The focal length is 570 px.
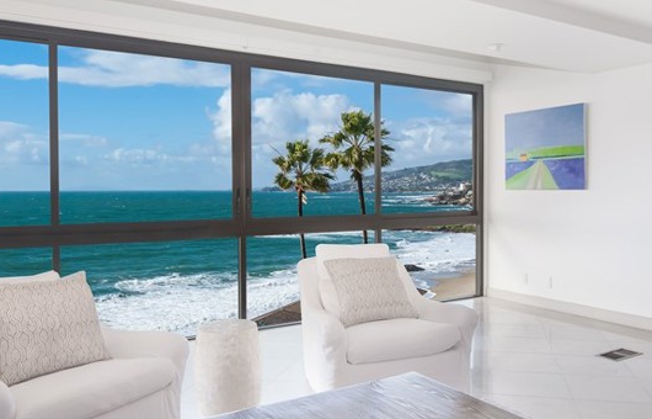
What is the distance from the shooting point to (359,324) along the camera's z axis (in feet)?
10.8

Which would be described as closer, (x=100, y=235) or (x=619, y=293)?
(x=100, y=235)

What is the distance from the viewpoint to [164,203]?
34.6ft

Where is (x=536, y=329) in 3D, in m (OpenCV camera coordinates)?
(1.82, 1.03, 4.76)

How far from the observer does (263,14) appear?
3575mm

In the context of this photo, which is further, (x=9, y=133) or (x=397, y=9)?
(x=9, y=133)

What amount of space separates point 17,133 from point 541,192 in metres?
6.78

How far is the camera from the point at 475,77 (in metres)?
5.85

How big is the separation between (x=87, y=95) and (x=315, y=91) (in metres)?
3.49

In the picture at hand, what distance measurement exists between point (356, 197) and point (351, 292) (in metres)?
2.25

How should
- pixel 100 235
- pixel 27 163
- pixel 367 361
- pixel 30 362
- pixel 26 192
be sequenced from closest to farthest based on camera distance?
pixel 30 362, pixel 367 361, pixel 100 235, pixel 27 163, pixel 26 192

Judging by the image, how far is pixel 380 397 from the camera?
2.03 metres

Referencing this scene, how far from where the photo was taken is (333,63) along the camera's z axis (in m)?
5.02

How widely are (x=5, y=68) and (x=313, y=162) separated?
5220 millimetres

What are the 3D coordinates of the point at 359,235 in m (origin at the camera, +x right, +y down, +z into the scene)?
(0.39, 0.29, 6.28)

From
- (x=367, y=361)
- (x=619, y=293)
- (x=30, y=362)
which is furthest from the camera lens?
(x=619, y=293)

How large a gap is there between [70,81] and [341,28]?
6.61m

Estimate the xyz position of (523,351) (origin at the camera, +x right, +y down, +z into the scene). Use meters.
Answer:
(1.48, 1.06, 4.14)

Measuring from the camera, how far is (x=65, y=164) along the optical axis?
8.43 metres

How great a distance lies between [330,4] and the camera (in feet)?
11.0

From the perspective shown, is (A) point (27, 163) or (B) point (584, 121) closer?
(B) point (584, 121)

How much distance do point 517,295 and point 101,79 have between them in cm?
705

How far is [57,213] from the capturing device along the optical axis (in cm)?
393
